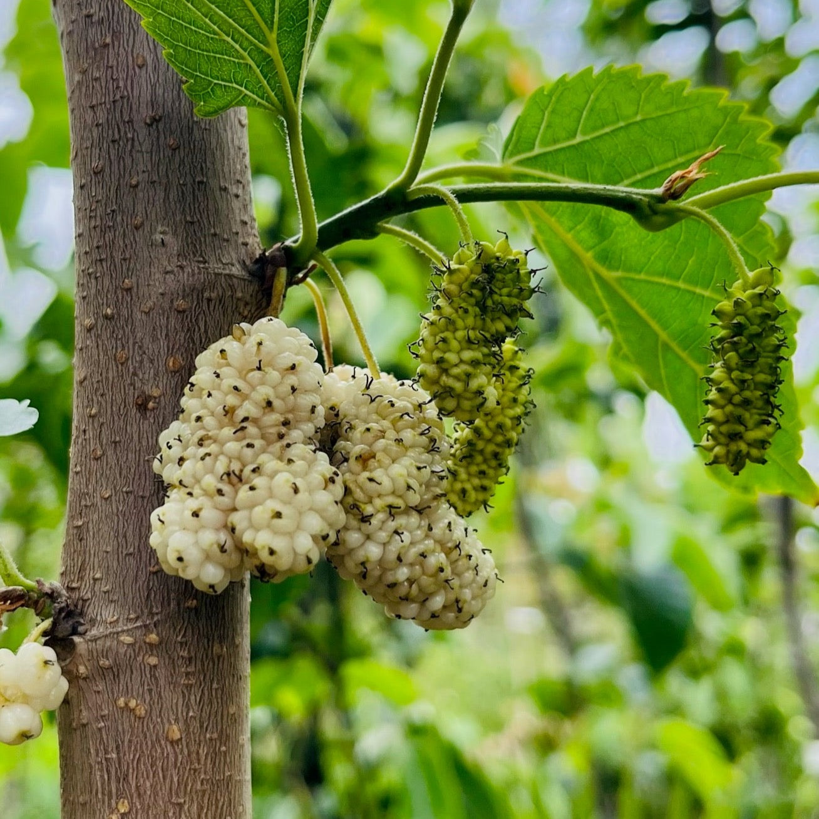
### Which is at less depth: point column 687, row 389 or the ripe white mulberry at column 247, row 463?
Pretty sure it's the ripe white mulberry at column 247, row 463.

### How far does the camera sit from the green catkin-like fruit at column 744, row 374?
The green catkin-like fruit at column 744, row 374 sits about 6.1 inches away.

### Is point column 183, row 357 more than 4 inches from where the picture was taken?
yes

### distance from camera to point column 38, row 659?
The camera is 6.0 inches from point column 38, row 659.

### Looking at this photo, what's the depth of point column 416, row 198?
Around 6.6 inches.

